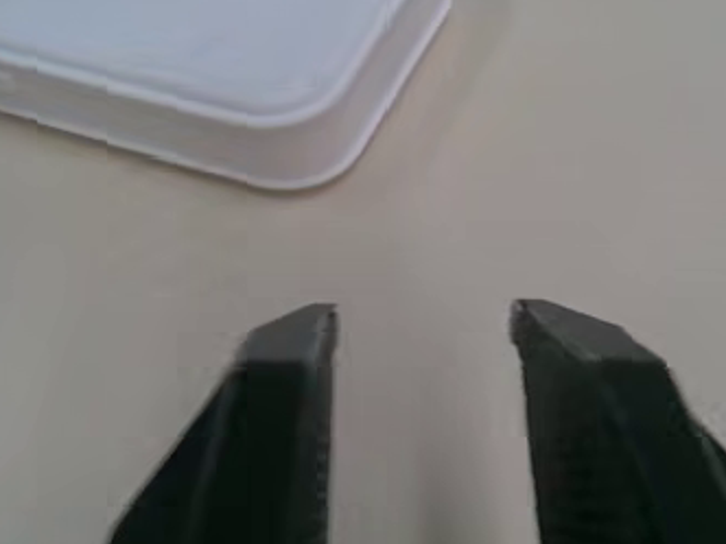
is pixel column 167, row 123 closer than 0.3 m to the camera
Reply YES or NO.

YES

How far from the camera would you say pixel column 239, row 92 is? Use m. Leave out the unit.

0.166

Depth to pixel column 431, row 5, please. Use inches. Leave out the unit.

7.7

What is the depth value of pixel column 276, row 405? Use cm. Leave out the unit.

7.2

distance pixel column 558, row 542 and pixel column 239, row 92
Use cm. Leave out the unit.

11.3

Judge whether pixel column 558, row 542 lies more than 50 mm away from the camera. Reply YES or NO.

YES

